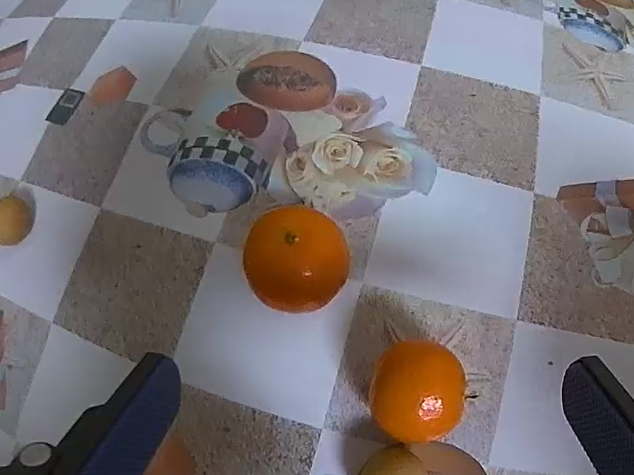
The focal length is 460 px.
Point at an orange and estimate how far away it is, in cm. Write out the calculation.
Pixel: (294, 254)
Edge pixels: (295, 205), (295, 312)
Size in pixels = 312 - 205 = 107 px
Physical size ≈ 3.9 cm
Depth = focal length × physical size / size in pixels = 460 × 3.9 / 107 = 16.8 cm
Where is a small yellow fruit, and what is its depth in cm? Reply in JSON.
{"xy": [11, 219], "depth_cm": 17.6}
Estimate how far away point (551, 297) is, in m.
0.186
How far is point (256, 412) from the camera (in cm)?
16.5
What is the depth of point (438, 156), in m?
0.212
